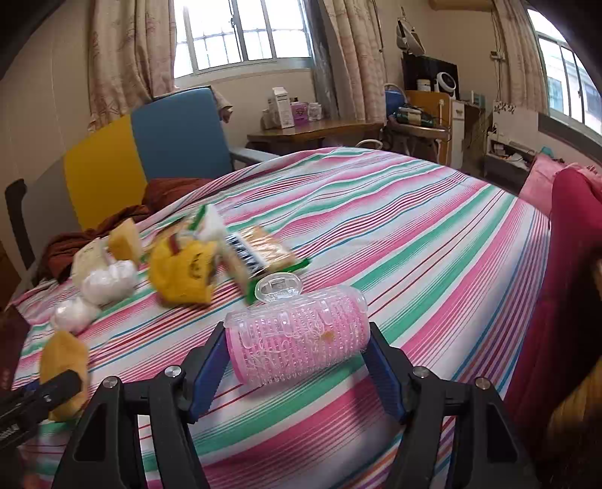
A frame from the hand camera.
- 3D distance between point (120, 148) and point (442, 202): 1075mm
- point (442, 202) observed depth: 262mm
- point-to-point distance point (322, 267)–point (380, 436): 138mm
- point (322, 267) depth estimate: 193mm
- point (217, 307) depth estimate: 175mm
- estimated 3D distance, point (373, 280) to point (217, 307): 125mm
